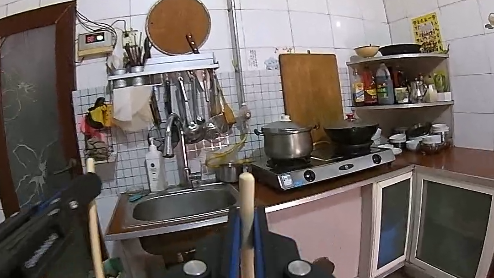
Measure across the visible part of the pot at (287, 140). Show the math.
Actual size ≈ 23.1 cm
Edges: (285, 114), (285, 160)
Apparent size = 160 - 114 = 46 px
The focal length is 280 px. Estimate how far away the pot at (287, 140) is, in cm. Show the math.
Distance from the camera = focal length × actual size / apparent size = 280 × 23.1 / 46 = 140.6 cm
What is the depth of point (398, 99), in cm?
167.9
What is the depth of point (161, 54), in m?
1.441
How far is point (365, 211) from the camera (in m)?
1.307
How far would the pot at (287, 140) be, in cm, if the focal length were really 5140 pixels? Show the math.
Distance from the camera = focal length × actual size / apparent size = 5140 × 23.1 / 46 = 2581.2 cm
